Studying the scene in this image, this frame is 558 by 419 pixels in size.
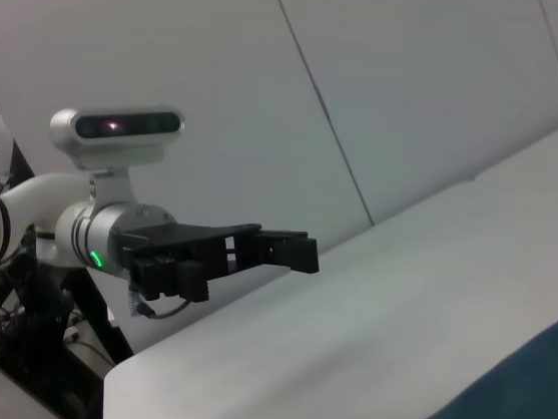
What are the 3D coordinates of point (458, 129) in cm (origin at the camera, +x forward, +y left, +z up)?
(94.1, -27.7, 12.3)

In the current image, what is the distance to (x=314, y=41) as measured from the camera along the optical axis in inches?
34.17

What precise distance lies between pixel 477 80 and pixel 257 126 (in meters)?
0.35

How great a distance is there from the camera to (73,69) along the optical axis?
2.615 feet

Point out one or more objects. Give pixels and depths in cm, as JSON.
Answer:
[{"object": "shirt", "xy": [525, 394], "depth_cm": 40.8}]

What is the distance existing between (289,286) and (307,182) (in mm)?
162

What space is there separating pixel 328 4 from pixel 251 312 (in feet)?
1.45

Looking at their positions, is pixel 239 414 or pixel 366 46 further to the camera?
pixel 366 46

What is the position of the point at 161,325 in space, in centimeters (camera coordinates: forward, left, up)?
(86.7, 16.7, -16.5)

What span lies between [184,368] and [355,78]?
0.47m

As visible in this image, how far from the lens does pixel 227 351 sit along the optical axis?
709mm

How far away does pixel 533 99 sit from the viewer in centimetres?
96.3

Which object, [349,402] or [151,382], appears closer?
[349,402]

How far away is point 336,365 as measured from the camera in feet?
1.86

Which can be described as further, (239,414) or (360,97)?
(360,97)

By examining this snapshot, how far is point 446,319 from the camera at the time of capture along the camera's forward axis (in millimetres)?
562

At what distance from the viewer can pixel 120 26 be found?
80.2 centimetres

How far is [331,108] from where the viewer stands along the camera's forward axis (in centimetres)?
89.0
